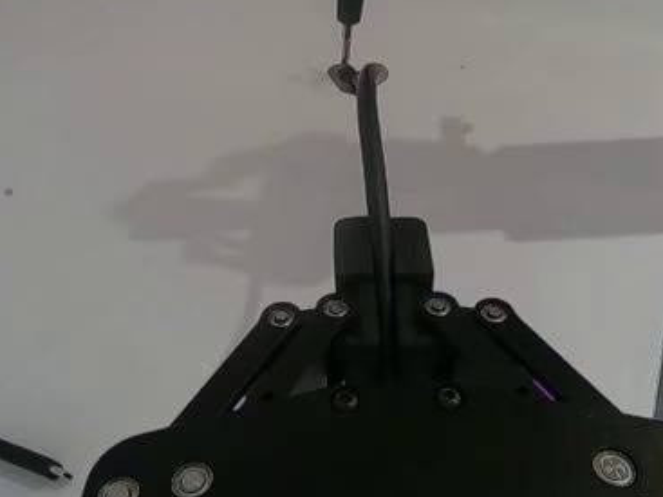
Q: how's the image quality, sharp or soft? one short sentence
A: The image is dim and a bit soft, with low contrast in the dark areas.
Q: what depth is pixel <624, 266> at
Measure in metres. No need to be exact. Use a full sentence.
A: Pixel <624, 266> appears at a camera distance of 0.32 m.
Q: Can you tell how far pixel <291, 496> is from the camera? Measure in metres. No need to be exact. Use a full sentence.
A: The range from the camera to pixel <291, 496> is 0.10 m.
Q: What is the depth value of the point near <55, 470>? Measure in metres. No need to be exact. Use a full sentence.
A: The depth of the point near <55, 470> is 0.26 m.
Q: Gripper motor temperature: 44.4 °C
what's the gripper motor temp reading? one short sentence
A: The gripper motor is at 44.4 °C.
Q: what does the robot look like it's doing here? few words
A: Handling a dark cable or cord
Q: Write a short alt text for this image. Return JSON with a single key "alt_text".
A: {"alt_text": "Wrist-camera view of a black robot gripper over a pale surface, with dark cable-like pieces and a soft shadow"}
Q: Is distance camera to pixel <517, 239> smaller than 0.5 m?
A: Yep
